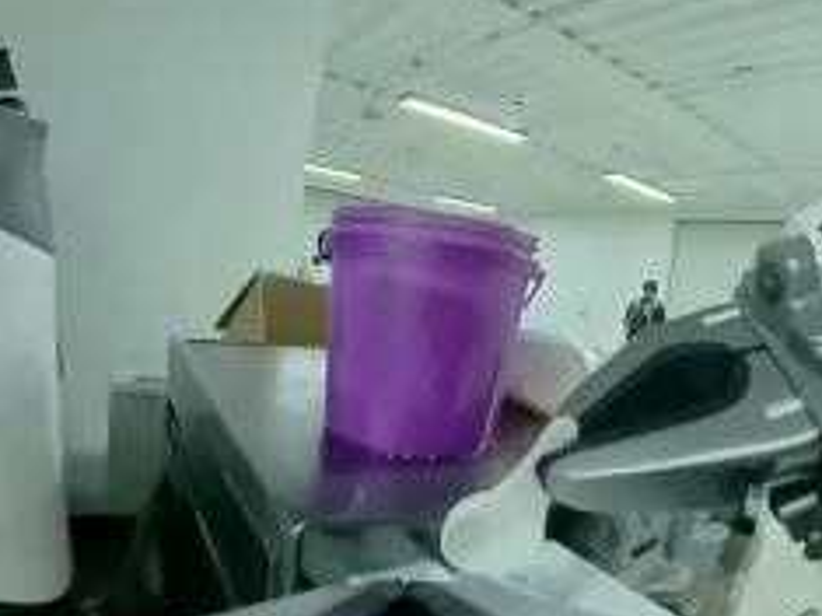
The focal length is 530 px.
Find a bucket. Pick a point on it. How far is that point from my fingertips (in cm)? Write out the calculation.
Where the fingertips would meet: pixel (428, 562), depth ≈ 11.0 cm
Bucket: pixel (428, 327), depth ≈ 34.5 cm
Ahead = object depth − fingertip depth = 34.5 − 11.0 = 23.5 cm
Right of the fingertips ≈ 1.6 cm
Down from the fingertips ≈ -4.8 cm
Total distance = √(ahead² + right² + down²) = √(23.5² + 1.6² + (-4.8)²) = 24.0 cm
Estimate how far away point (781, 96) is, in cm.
285.7
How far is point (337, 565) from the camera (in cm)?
25.2
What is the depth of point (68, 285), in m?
1.395
